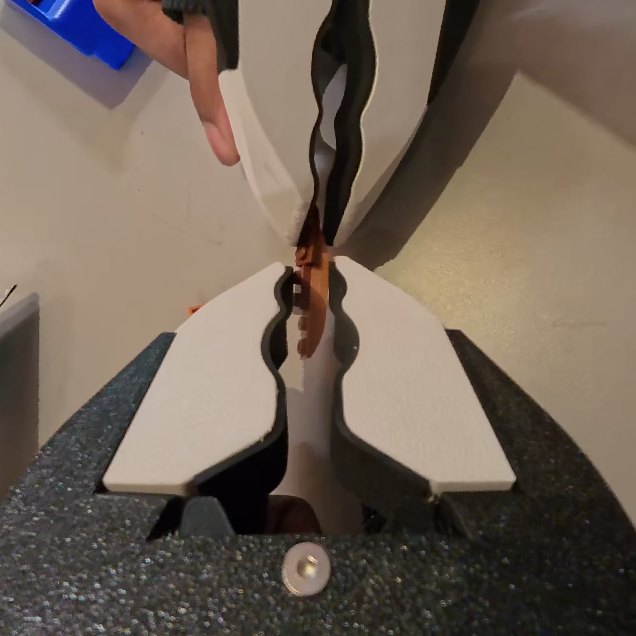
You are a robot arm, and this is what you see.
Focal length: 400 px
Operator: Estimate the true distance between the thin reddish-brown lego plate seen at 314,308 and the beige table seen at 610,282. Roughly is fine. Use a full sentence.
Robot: From the thin reddish-brown lego plate seen at 314,308 to the beige table seen at 610,282 it is 0.09 metres.
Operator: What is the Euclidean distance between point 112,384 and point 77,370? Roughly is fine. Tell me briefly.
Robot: Straight-line distance, point 112,384 to point 77,370: 0.16 metres.
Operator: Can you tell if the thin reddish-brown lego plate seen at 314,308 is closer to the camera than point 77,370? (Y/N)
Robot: Y
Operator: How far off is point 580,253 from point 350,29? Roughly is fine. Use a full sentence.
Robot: The real-world distance between point 350,29 and point 580,253 is approximately 0.10 metres.
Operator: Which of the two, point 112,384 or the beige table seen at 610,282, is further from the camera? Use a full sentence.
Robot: For point 112,384 versus the beige table seen at 610,282, the deeper object is the beige table seen at 610,282.
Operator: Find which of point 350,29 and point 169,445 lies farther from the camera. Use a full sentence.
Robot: Of point 350,29 and point 169,445, the more remote from the camera is point 350,29.
